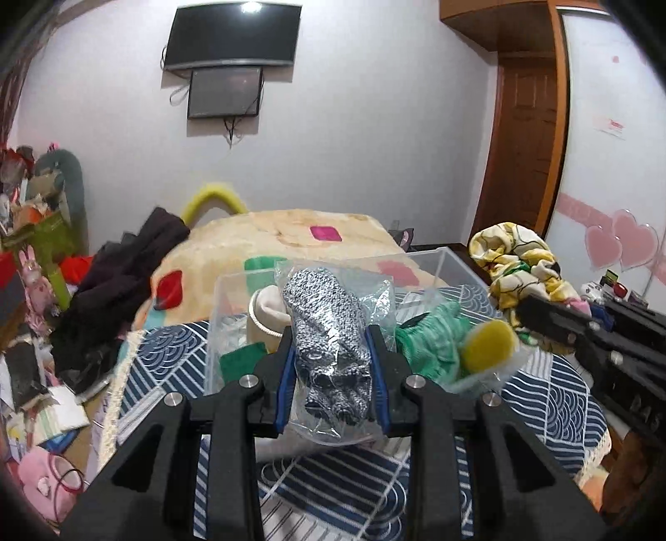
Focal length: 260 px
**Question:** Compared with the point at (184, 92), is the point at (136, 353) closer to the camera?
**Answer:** Yes

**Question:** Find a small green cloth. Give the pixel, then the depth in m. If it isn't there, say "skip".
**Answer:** (242, 360), 0.16 metres

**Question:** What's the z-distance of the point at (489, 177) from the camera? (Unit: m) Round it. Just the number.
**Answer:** 1.83

